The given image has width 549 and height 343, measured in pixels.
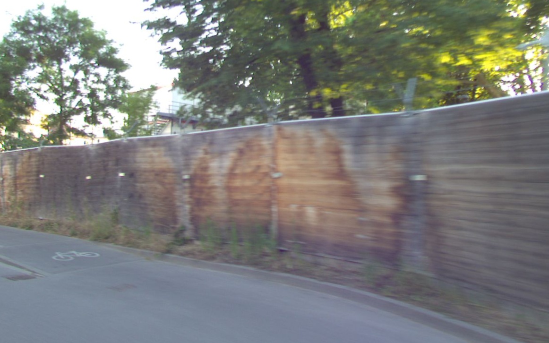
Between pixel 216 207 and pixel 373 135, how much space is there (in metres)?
3.43

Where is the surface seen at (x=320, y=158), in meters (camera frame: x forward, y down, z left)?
(7.22, -0.20, -0.68)

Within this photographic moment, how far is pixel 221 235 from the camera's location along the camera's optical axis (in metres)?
8.64

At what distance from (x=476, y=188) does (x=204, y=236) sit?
5.09 meters

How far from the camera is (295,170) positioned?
753 centimetres

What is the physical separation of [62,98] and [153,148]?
849 cm

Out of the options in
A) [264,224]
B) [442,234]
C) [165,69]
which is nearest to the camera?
[442,234]

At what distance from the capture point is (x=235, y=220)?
332 inches

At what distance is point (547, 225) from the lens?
4677mm

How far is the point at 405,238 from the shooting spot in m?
6.38

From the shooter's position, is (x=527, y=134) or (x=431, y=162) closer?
(x=527, y=134)

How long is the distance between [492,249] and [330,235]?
2390mm

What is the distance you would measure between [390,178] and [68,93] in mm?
12143

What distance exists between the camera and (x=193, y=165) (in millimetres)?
9136

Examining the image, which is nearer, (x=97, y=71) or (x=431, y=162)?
(x=431, y=162)

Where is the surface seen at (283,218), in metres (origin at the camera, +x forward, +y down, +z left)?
(7.74, 0.74, -0.13)

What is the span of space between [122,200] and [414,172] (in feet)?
23.2

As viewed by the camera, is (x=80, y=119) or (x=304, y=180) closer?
(x=304, y=180)

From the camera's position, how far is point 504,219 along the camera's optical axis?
5.12 metres

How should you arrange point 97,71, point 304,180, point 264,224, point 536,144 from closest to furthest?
point 536,144 < point 304,180 < point 264,224 < point 97,71

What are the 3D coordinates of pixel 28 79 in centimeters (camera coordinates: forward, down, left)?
(1491, -294, 808)

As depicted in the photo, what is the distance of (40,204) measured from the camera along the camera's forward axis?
13225 millimetres

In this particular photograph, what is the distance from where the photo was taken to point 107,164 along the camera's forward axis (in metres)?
11.3
